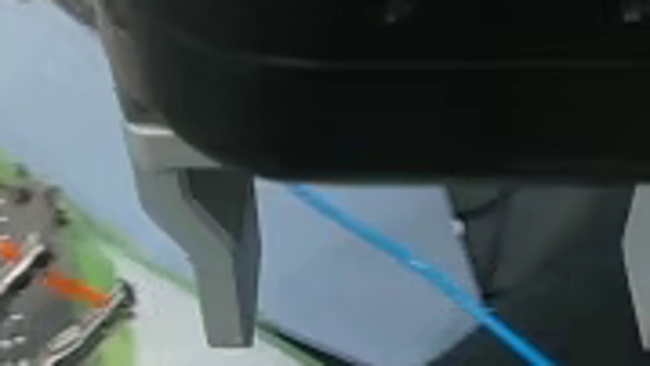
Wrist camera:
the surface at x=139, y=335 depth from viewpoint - 69.2 cm
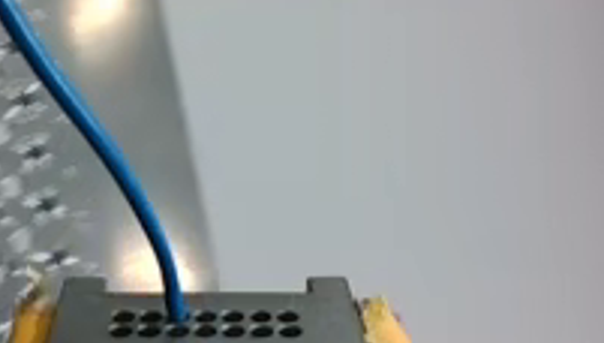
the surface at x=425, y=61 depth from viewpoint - 43.3 cm
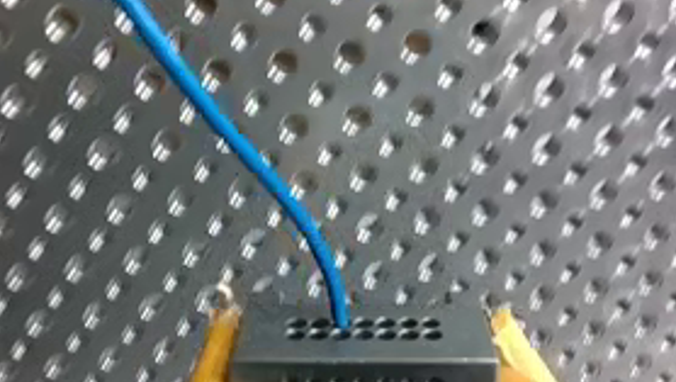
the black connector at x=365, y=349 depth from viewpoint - 11.6 cm
